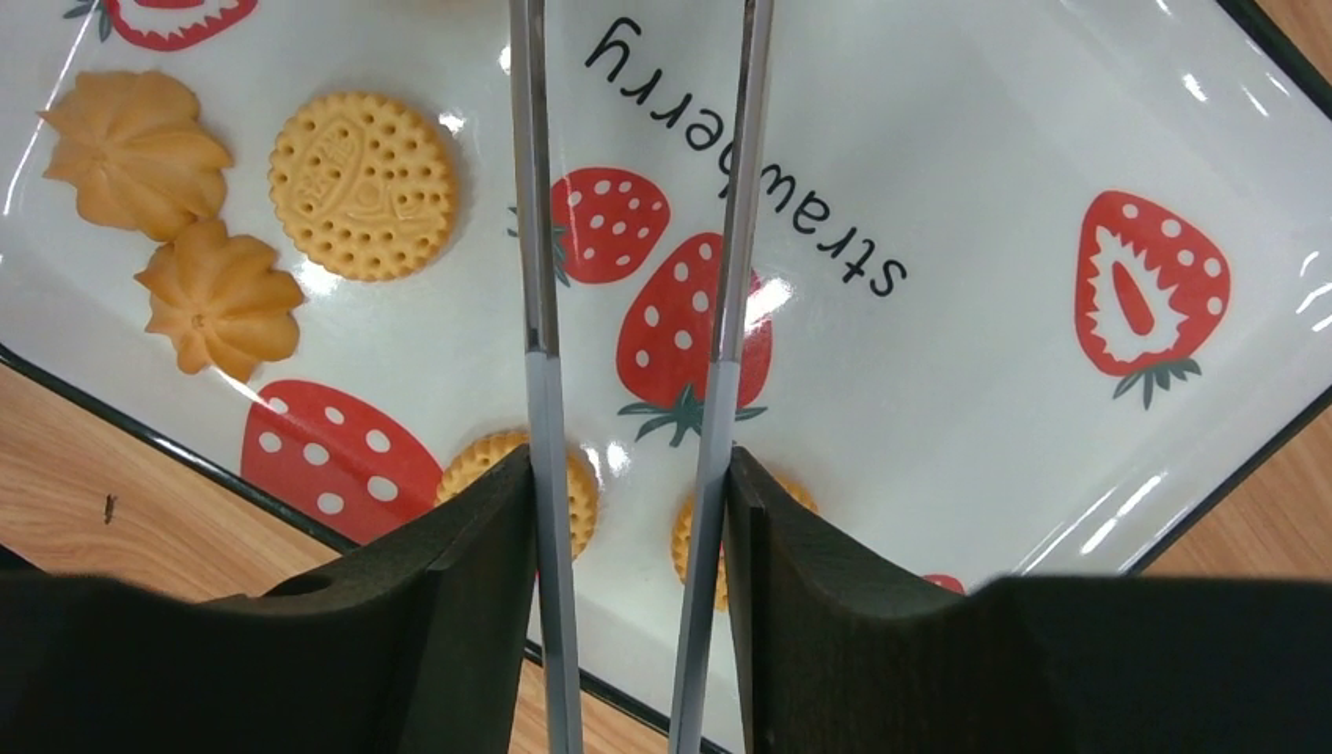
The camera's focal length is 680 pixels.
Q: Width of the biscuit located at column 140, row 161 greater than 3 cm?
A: yes
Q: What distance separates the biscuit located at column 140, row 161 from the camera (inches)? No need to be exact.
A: 7 in, roughly.
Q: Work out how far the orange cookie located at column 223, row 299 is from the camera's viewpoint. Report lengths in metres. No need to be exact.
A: Close to 0.18 m.
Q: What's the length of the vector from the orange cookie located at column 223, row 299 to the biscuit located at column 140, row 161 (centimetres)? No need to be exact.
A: The distance is about 4 cm.
